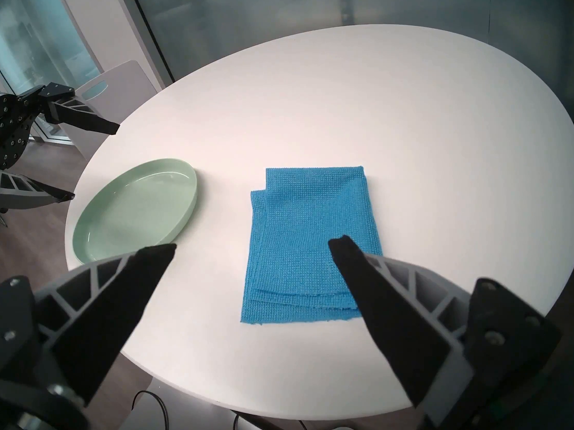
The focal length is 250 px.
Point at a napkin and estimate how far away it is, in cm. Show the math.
Pixel: (309, 249)
Opposite edges: (309, 167), (312, 321)
Apparent span = √((312 − 309)² + (321 − 167)²) = 154 px
Actual span ≈ 14.3 cm
Depth = focal length × actual span / apparent span = 250 × 14.3 / 154 = 23.2 cm
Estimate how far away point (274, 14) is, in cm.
87.5
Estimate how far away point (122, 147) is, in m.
0.510
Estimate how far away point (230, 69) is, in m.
0.679
